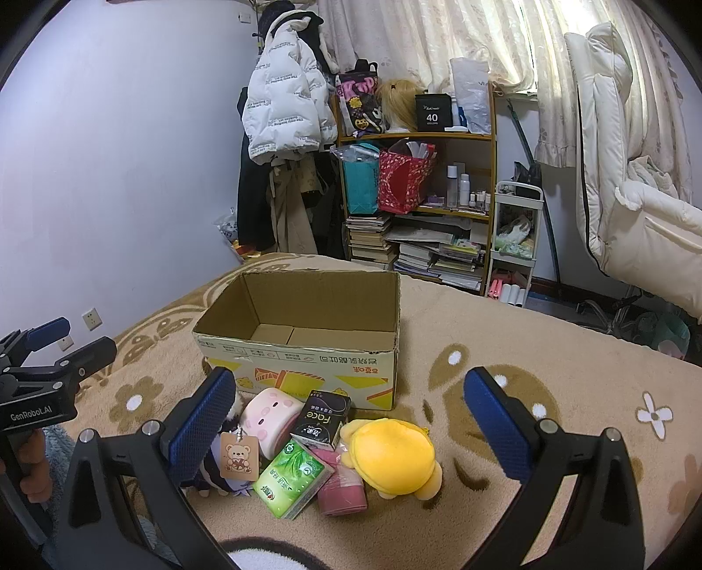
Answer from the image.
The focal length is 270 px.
Estimate the camera's range to the black tissue pack located at (323,421).
Answer: approx. 26.0 centimeters
Which has more distance from the camera: the pink pig plush located at (270,415) or the yellow turtle plush located at (393,456)?
Answer: the pink pig plush
How far back from the lens is the spot at pixel (198,191)?
Answer: approx. 117.9 centimeters
What's farther from the viewpoint: the spot at pixel (521,218) or the pink pack located at (342,487)?
Answer: the spot at pixel (521,218)
What distance is the spot at pixel (272,83) from the camera at?
Answer: approx. 82.1 centimeters
Which is at a greater distance from the camera, the spot at pixel (346,244) or the spot at pixel (307,461)?
Answer: the spot at pixel (346,244)
